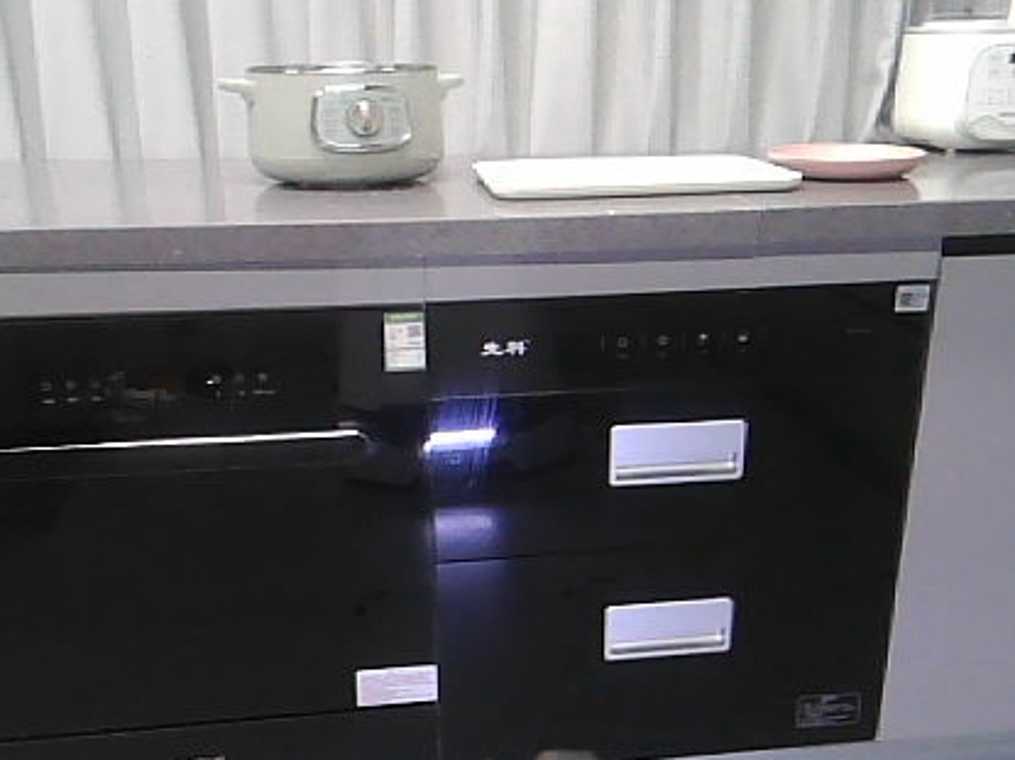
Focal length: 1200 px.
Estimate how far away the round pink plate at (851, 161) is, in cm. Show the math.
Actual size ~ 17.2 cm
Endpoints: (774, 161), (915, 161)
Apparent size = 915 - 774 = 141 px
Depth = focal length * actual size / apparent size = 1200 * 17.2 / 141 = 146.4 cm
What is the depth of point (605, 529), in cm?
145.6
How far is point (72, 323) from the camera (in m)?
1.259
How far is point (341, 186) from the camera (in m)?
1.477
